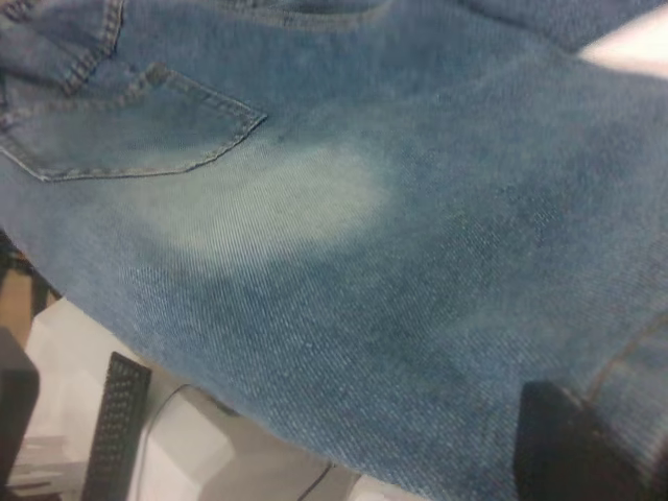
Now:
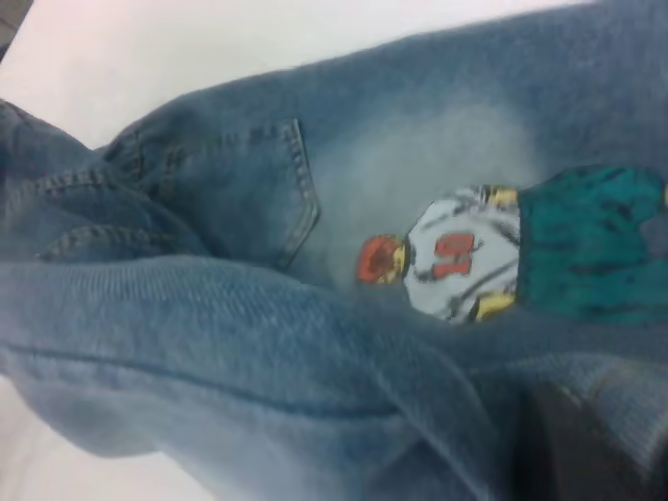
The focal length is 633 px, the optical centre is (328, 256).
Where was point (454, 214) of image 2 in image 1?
out of view
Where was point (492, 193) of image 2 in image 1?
out of view
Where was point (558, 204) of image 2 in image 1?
out of view
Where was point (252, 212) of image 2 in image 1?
out of view
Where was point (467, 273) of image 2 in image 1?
out of view
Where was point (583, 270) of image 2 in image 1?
out of view
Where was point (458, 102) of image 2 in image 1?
out of view
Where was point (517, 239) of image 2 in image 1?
out of view
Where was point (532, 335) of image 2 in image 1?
out of view
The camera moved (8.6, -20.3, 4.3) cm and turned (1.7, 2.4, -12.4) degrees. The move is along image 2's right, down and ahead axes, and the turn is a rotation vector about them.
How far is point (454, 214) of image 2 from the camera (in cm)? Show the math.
Match in image 1: out of view, so can't triangulate
Depth ≈ 29.2 cm
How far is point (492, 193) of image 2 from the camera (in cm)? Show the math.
Match in image 1: out of view, so can't triangulate
Depth ≈ 28.5 cm
